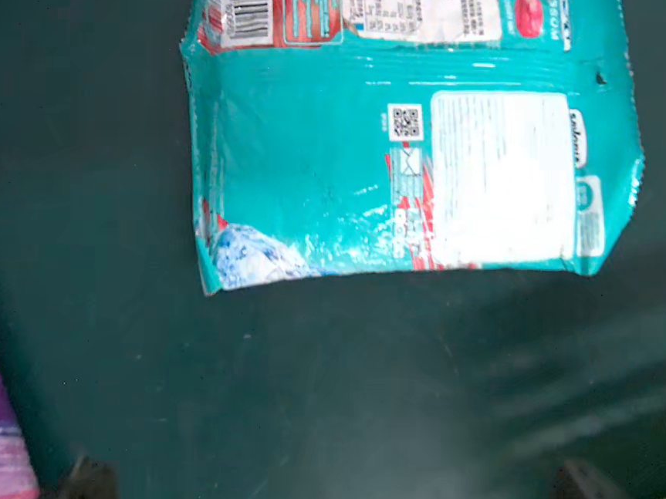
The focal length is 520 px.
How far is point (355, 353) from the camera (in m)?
0.197
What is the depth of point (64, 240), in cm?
18.5
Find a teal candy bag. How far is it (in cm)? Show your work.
Location: (416, 131)
Opposite edges: (190, 98), (631, 77)
Span in the image = √((631 − 190)² + (98 − 77)²) = 441 px
Actual span ≈ 16.8 cm
Distance = focal length × actual span / span in the image = 520 × 16.8 / 441 = 19.8 cm
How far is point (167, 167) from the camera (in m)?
0.193
